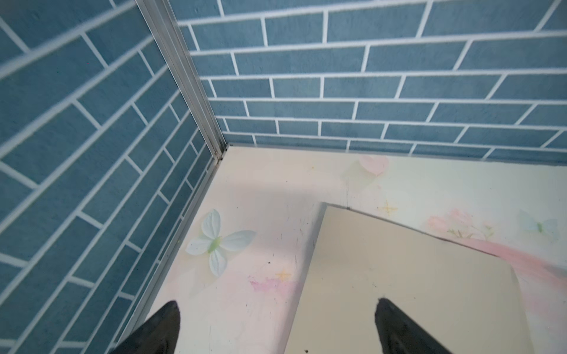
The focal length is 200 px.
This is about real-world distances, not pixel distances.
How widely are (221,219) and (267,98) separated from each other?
23.5cm

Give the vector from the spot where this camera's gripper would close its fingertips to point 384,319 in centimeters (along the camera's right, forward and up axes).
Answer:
(4.6, -1.2, 0.2)

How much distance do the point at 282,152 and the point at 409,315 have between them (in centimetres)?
33.0

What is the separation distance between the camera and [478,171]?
0.350 metres

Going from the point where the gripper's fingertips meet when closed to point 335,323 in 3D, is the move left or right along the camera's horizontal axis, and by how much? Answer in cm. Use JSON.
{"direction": "right", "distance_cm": 7.6}

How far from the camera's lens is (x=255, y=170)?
1.355ft

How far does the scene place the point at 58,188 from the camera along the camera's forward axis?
9.53 inches

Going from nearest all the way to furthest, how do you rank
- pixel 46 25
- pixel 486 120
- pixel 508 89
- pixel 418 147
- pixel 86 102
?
pixel 46 25 < pixel 86 102 < pixel 508 89 < pixel 486 120 < pixel 418 147

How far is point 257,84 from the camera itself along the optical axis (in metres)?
0.372

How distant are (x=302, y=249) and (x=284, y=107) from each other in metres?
0.259

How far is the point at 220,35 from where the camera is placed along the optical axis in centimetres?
32.0

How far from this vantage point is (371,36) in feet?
0.914

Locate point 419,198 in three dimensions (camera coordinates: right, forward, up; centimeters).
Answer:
(24.4, 33.4, -1.0)

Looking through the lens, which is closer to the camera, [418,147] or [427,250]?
[427,250]

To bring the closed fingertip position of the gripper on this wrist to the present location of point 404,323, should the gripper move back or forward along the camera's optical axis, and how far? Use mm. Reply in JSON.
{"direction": "back", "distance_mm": 20}

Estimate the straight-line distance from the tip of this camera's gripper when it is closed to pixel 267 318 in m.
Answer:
0.200

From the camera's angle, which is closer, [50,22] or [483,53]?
[50,22]

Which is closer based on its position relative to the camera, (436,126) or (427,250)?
(427,250)

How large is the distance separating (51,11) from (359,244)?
0.465 m

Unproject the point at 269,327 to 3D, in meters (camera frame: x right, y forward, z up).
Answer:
(-0.008, 0.257, -0.164)

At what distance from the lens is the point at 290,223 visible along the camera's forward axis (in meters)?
0.335

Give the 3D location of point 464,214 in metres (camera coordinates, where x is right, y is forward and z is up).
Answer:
(0.297, 0.310, -0.031)

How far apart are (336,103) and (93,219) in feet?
1.400

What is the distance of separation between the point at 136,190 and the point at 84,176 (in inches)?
3.23

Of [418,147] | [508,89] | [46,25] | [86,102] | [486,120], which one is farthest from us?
[418,147]

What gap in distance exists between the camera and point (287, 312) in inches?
10.40

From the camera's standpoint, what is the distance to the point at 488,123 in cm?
33.3
